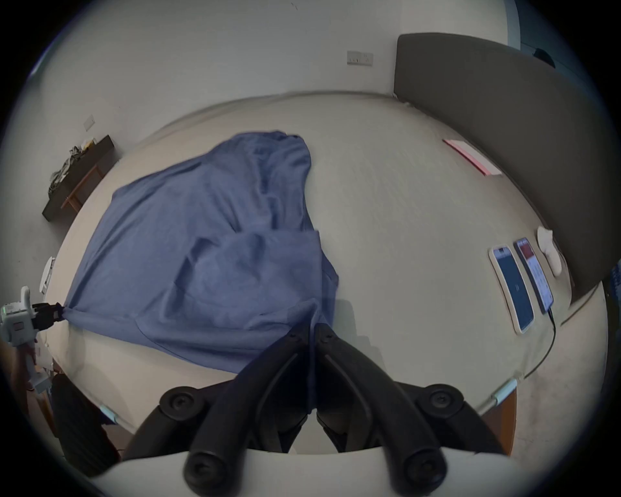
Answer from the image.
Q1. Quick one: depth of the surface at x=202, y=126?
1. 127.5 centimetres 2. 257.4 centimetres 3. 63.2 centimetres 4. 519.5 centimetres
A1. 3

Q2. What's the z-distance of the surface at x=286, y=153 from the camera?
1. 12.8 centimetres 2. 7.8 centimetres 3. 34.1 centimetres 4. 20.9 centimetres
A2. 3

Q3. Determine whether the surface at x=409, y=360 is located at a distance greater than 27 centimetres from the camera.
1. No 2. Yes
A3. 1

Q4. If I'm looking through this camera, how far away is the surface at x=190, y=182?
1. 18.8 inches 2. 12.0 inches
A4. 2

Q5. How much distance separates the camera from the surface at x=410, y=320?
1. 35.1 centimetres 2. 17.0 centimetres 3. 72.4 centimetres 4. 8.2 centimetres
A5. 2

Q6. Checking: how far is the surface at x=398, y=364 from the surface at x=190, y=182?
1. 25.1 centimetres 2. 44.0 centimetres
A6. 2

